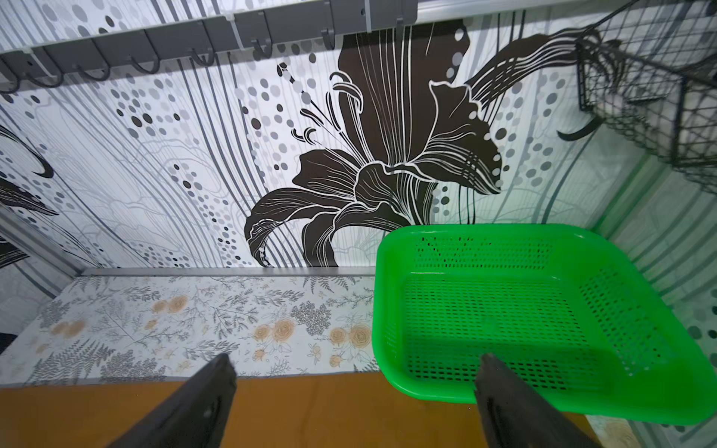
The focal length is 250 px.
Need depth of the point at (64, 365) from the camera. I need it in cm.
About 48.8cm

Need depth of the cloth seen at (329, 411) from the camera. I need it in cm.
About 37.7cm

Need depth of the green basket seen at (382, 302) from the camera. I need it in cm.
About 38.0cm

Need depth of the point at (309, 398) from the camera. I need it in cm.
About 39.1cm

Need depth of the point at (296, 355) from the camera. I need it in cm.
About 44.2cm

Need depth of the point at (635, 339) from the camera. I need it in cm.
About 34.3cm

